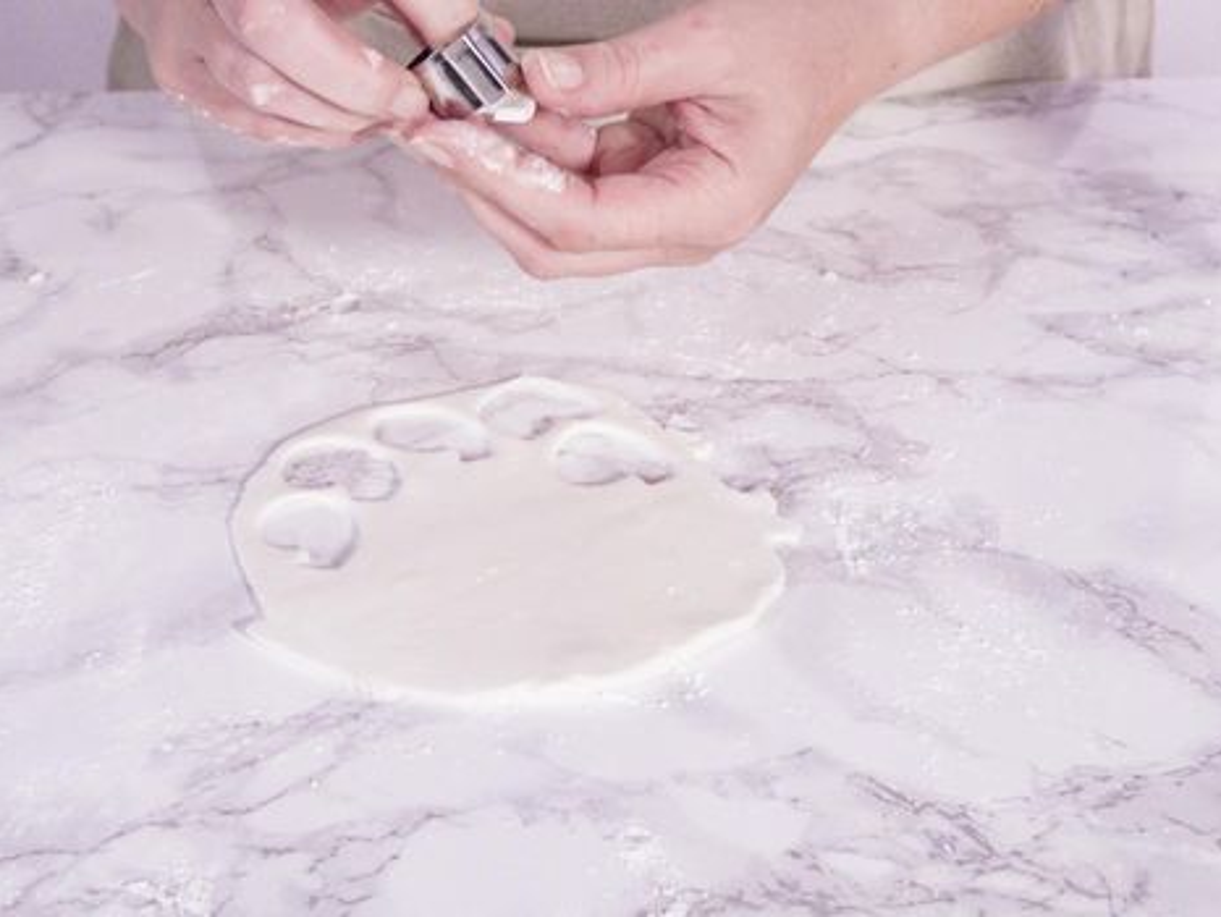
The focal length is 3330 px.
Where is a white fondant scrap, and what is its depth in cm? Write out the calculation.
Pixel: (501, 546)
Opposite edges: (234, 541), (789, 541)
Span in the image = 789 - 234 = 555 px
Actual span: about 15.5 cm
Distance = focal length * actual span / span in the image = 3330 * 15.5 / 555 = 93.0 cm
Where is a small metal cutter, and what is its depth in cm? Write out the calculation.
Pixel: (475, 77)
Opposite edges: (420, 53), (535, 106)
Span in the image = sqrt((535 - 420)^2 + (106 - 53)^2) = 127 px
Actual span: about 3.6 cm
Distance = focal length * actual span / span in the image = 3330 * 3.6 / 127 = 94.4 cm
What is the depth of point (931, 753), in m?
0.86
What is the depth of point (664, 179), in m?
0.99
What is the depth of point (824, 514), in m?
0.94
